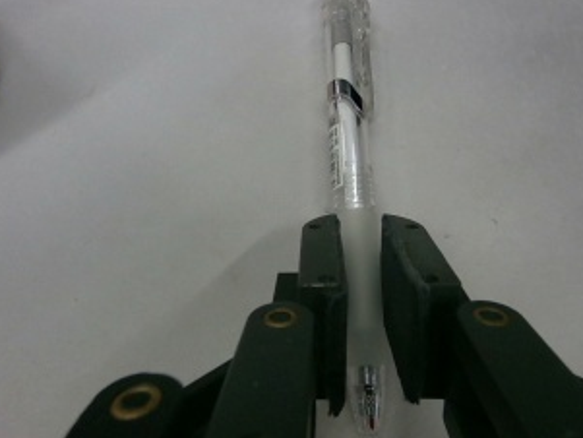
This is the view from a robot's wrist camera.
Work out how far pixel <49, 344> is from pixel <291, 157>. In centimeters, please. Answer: I get 8cm.
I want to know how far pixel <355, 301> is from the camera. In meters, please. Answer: I'd say 0.09m.
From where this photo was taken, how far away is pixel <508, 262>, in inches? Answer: It's about 4in away.
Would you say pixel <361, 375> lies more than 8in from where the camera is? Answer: No.
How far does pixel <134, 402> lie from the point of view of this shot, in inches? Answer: Roughly 2in from the viewpoint.
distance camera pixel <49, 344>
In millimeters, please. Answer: Close to 109mm.
